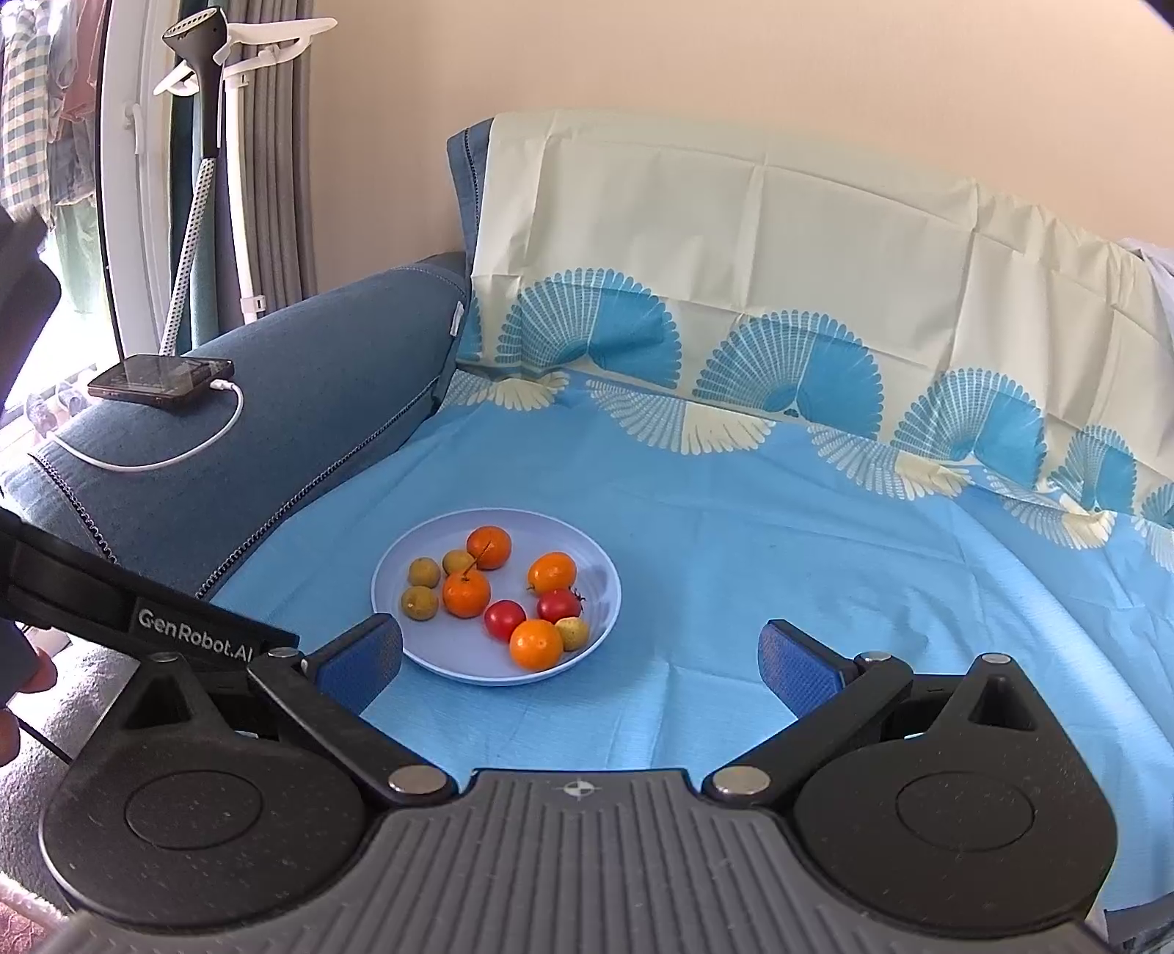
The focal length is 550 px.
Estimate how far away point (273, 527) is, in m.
0.434
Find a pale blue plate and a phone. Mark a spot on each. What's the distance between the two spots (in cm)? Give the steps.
Pale blue plate: pixel (454, 647), depth ≈ 38.2 cm
Phone: pixel (144, 379), depth ≈ 35.7 cm
Gap in the image plane ≈ 35.5 cm
Depth gap = 38.2 − 35.7 = 2.5 cm
Straight-line distance = √(gap in the image plane² + depth gap²) = √(35.5² + 2.5²) = 35.6 cm
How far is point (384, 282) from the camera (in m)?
0.683
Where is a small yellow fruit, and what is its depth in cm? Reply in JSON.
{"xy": [417, 601], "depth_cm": 39.2}
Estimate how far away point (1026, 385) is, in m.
0.583
